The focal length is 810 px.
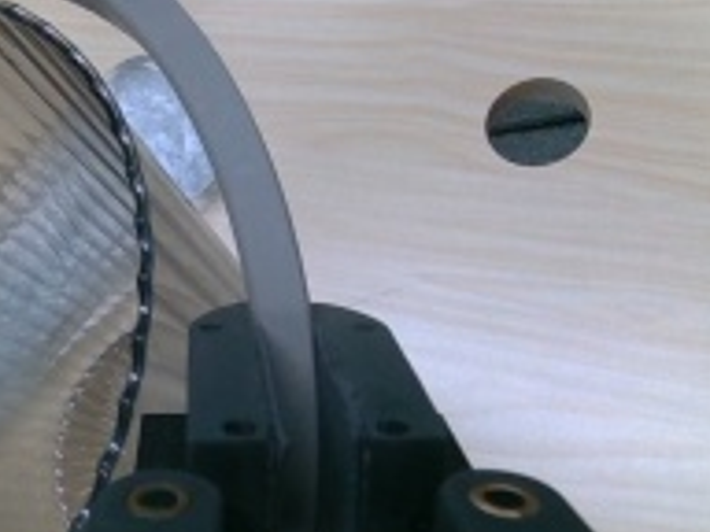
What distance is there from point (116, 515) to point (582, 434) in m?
0.343

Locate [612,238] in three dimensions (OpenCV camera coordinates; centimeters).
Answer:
(11.8, -1.2, 40.8)

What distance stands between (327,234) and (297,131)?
68mm

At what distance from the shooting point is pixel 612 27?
1.460 ft

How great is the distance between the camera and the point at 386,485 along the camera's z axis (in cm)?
7.8

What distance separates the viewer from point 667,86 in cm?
42.8

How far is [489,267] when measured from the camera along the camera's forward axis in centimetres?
41.5

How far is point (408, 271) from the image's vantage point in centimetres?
42.4

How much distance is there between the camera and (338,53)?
0.478 m

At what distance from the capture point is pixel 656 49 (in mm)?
436

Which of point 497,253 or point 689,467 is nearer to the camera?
point 689,467

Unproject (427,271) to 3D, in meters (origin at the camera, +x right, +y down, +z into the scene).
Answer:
(0.035, 0.003, 0.422)

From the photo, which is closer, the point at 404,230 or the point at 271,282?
the point at 271,282

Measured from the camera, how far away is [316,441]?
9.4 centimetres

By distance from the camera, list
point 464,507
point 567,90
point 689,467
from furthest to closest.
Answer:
1. point 567,90
2. point 689,467
3. point 464,507

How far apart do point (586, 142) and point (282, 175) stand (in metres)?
0.156

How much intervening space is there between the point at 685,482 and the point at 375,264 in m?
0.172

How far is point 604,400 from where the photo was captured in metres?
0.383

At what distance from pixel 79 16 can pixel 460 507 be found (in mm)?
539

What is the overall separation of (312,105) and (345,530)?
407 mm

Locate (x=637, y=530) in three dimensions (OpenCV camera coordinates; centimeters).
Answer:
(11.8, 11.3, 36.1)

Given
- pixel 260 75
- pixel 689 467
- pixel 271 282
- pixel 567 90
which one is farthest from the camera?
pixel 260 75

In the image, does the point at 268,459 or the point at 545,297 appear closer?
the point at 268,459
